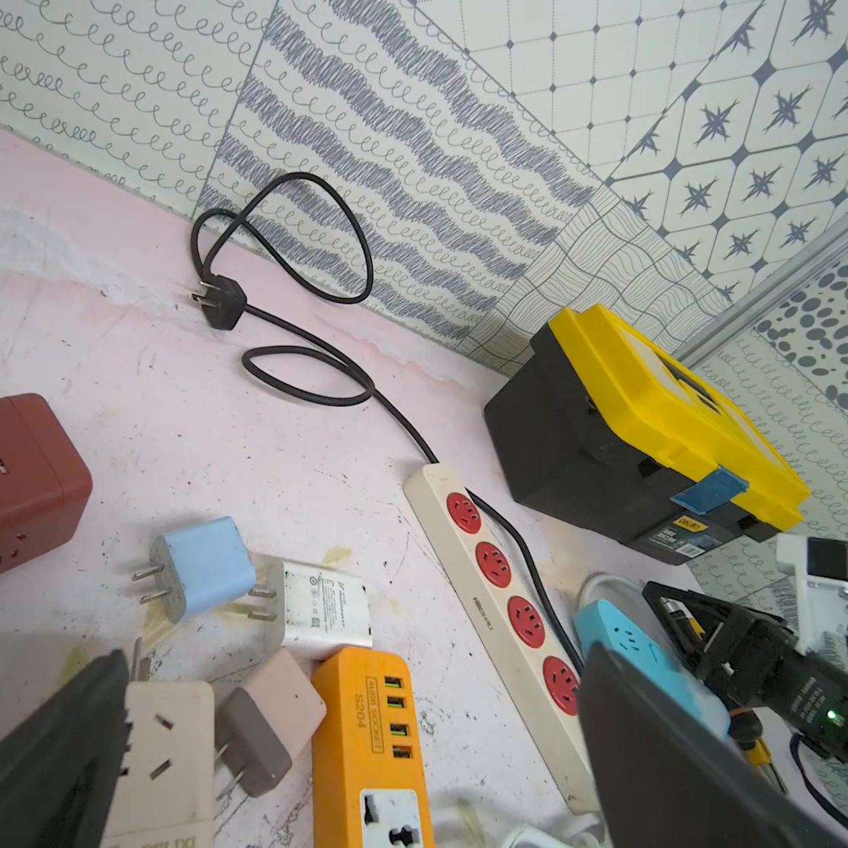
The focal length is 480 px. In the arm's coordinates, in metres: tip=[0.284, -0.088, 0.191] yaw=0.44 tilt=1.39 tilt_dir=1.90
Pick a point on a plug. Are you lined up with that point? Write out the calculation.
Plug: pixel (222, 298)
Going straight down, the gripper lands at: (174, 825)
Error right in the image ≈ -0.055 m (measured parallel to the ground, though from here the point appears right of the landing spot)
Error up in the image ≈ 0.325 m
Image right, in the arm's axes = (cos(yaw), sin(yaw)) = (cos(0.44), sin(0.44)) = (0.905, 0.426)
Image up, in the arm's axes = (-sin(yaw), cos(yaw)) = (-0.426, 0.905)
Move = error right × image right + error up × image up = -0.055 × (0.905, 0.426) + 0.325 × (-0.426, 0.905) = (-0.188, 0.271) m
Goal = tip + move = (0.284, -0.088) + (-0.188, 0.271) = (0.096, 0.183) m
Length of the move = √((-0.188)² + 0.271²) = 0.330 m
Lined up (within 0.02 m)? 0.330 ≥ 0.02, so no
